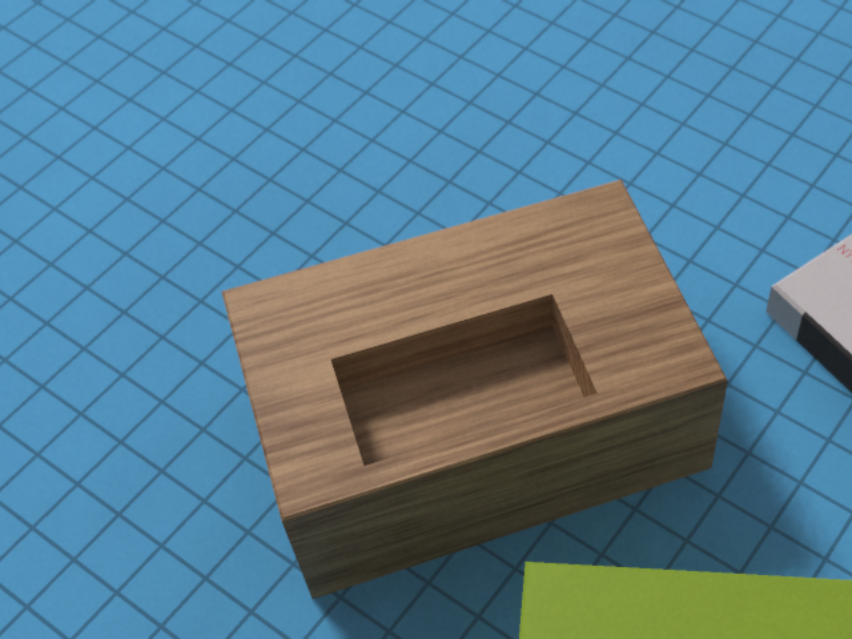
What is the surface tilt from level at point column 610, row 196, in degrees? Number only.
0

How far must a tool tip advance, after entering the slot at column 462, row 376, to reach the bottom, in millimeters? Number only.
12

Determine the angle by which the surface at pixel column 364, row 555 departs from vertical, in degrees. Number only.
0

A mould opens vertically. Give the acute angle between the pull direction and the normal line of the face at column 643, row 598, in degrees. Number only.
0

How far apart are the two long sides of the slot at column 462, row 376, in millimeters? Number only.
25

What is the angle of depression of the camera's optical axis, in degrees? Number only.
54

